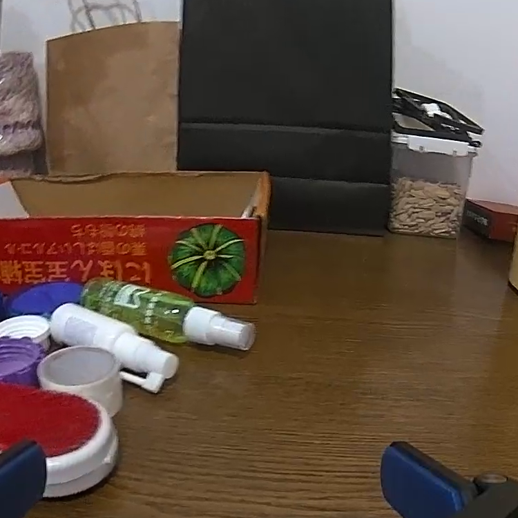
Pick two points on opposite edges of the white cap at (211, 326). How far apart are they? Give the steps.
Actual span ≈ 4.6 cm
Edge pixels: (184, 321), (254, 336)
Apparent span = √((254 - 184)² + (336 - 321)²) = 72 px
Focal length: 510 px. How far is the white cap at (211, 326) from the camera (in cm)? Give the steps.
Distance = focal length × actual span / apparent span = 510 × 4.6 / 72 = 32.6 cm
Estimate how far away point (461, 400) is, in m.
0.283
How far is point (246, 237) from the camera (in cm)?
38.1
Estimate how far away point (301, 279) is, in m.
0.462
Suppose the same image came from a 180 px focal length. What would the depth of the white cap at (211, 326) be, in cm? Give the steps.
Distance = focal length × actual span / apparent span = 180 × 4.6 / 72 = 11.5 cm
